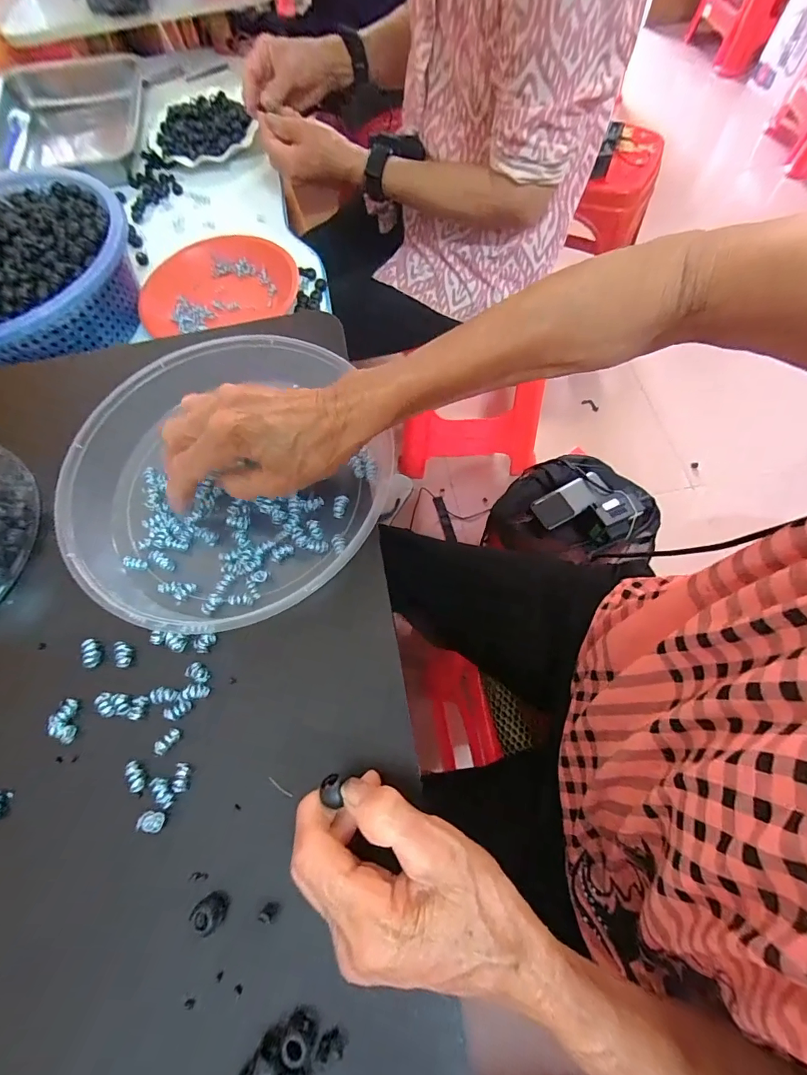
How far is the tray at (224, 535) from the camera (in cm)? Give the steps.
Opposite edges: (56, 484), (391, 484)
Physical span ≈ 25.1 cm
Span in the image = 391 − 56 = 335 px
Focal length ≈ 440 px
Distance from the camera = focal length × physical span ÷ span in the image = 440 × 25.1 ÷ 335 = 33.0 cm
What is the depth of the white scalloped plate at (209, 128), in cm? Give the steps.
Opposite edges: (149, 134), (256, 134)
Physical span ≈ 16.9 cm
Span in the image = 256 − 149 = 107 px
Distance from the camera = focal length × physical span ÷ span in the image = 440 × 16.9 ÷ 107 = 69.5 cm
